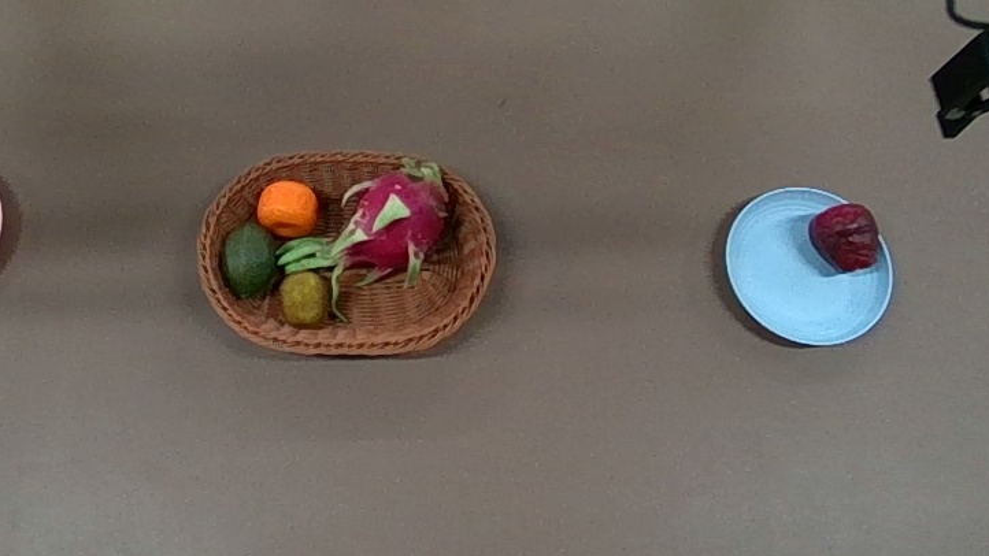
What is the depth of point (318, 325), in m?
1.05
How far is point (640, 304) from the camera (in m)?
1.09
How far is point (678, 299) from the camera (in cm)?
109.6
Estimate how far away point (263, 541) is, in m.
1.01
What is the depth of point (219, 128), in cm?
118.9
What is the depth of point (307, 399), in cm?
106.3
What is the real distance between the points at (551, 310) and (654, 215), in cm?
18.4
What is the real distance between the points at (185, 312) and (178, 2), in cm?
45.2
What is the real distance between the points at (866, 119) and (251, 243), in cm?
81.0
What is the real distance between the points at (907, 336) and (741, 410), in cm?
22.5
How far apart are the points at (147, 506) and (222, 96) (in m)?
0.52
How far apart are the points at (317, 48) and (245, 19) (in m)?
0.11
